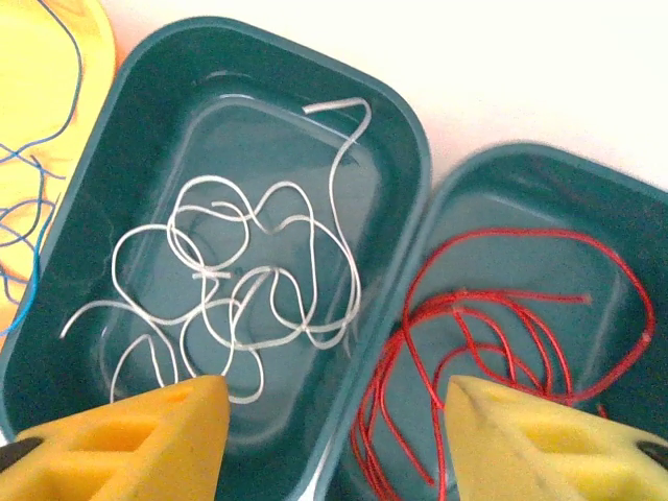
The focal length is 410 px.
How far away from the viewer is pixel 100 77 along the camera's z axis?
260 mm

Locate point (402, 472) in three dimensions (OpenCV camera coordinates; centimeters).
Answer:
(4.5, 14.3, 26.3)

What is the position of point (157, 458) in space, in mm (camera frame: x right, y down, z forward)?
(-26, 32, 62)

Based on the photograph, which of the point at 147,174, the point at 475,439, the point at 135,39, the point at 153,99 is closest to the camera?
the point at 475,439

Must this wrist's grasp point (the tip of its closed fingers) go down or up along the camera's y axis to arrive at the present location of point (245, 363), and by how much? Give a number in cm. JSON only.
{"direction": "down", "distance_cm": 3.9}

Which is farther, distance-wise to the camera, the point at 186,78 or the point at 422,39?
the point at 422,39

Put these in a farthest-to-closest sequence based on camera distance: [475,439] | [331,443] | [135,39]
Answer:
[135,39] > [331,443] > [475,439]

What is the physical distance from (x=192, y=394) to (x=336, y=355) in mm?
165

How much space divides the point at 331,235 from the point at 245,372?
0.103 metres

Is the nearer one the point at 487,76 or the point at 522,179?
the point at 522,179

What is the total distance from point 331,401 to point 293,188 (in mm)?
130

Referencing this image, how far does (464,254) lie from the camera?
0.865 feet

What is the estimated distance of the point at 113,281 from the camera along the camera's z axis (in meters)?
0.250

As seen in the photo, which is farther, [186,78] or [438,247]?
[438,247]

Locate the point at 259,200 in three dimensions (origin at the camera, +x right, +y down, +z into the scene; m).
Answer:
(-0.046, -0.032, 0.262)

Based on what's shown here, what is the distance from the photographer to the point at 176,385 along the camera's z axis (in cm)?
8.4

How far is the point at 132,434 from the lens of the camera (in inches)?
2.86

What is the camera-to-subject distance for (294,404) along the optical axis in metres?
0.260

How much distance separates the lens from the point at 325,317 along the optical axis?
0.855 feet

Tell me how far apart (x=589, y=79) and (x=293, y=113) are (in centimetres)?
19.6

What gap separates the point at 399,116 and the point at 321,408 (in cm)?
15.8

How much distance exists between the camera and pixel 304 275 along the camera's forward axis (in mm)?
262

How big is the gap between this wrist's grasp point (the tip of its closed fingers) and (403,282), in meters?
0.113

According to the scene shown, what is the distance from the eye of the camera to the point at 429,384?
0.223 meters

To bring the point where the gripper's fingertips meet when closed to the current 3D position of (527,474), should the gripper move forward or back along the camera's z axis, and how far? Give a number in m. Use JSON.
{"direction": "back", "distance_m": 0.035}

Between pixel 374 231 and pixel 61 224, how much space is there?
168 millimetres

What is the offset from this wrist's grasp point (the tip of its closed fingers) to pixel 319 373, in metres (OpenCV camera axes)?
(-0.009, 0.042, 0.159)
